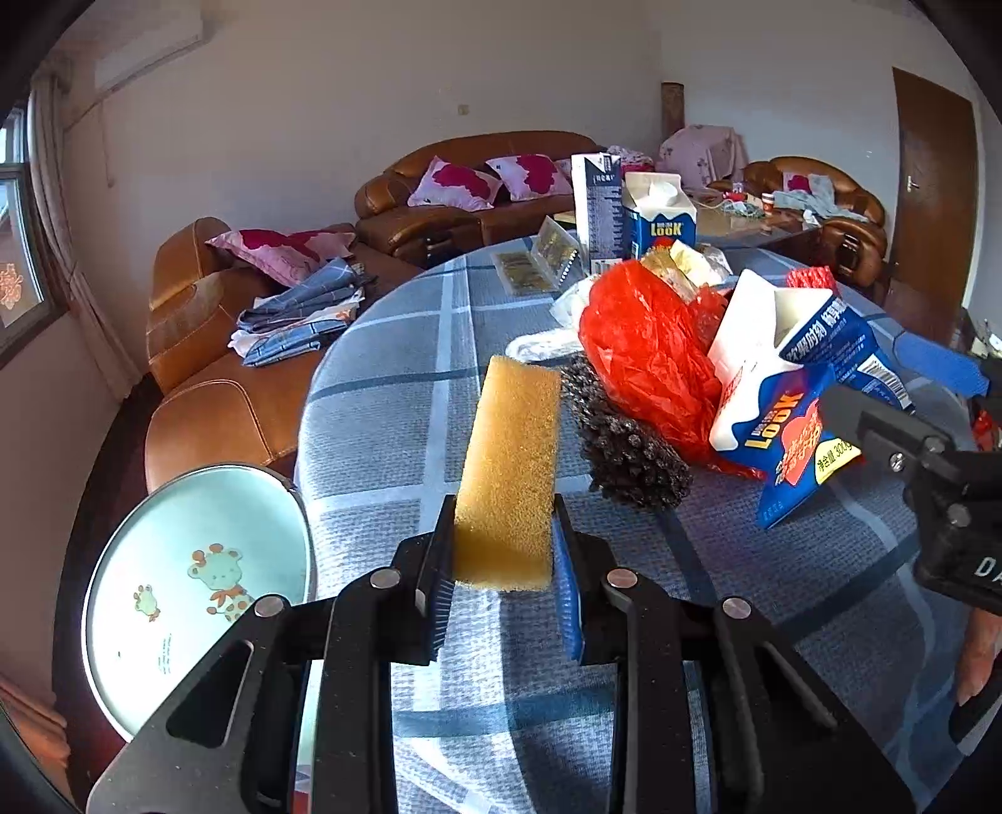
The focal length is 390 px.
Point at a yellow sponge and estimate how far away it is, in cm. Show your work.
Position in the image: (511, 470)
Edges: (462, 471), (556, 476)
Size in pixels = √((556 - 462)² + (476 - 471)²) = 94 px
Real size ≈ 2.9 cm
Distance = focal length × real size / size in pixels = 390 × 2.9 / 94 = 12.0 cm
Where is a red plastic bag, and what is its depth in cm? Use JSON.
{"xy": [639, 351], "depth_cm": 15.0}
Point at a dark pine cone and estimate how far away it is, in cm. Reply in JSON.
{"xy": [620, 439], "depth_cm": 14.7}
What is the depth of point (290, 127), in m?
1.66
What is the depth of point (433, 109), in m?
2.08
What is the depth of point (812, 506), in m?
0.14
